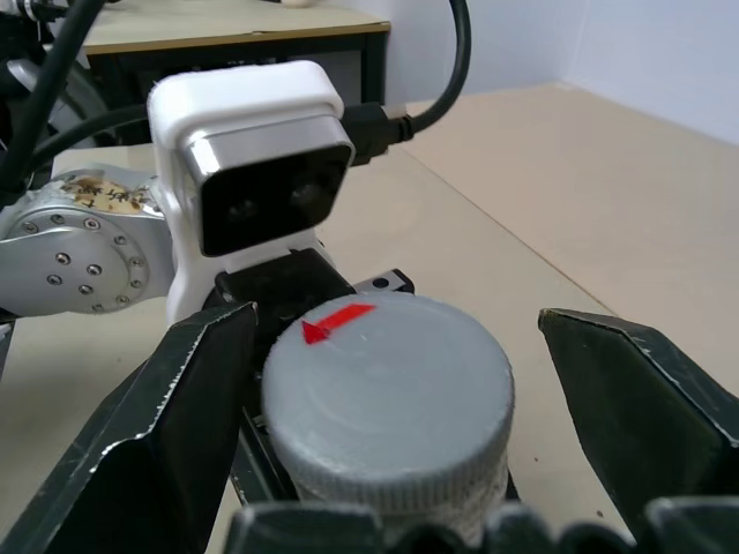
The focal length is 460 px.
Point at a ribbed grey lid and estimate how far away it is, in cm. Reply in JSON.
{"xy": [388, 414], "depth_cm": 7.2}
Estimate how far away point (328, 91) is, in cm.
11.0
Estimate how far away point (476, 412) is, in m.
0.074
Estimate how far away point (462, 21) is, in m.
0.146
